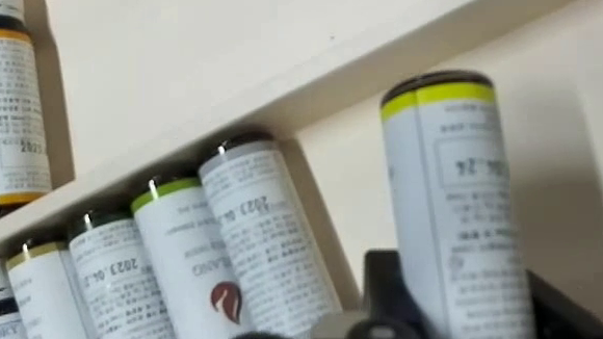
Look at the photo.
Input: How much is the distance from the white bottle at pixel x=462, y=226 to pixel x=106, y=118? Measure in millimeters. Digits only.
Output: 146
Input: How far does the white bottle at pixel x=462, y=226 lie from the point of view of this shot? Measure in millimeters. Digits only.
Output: 145
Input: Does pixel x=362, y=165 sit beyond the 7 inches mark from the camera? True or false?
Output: True
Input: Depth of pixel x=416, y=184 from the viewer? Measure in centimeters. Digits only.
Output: 15.1
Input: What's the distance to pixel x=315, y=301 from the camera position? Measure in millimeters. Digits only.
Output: 201
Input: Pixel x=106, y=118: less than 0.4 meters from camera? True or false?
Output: True
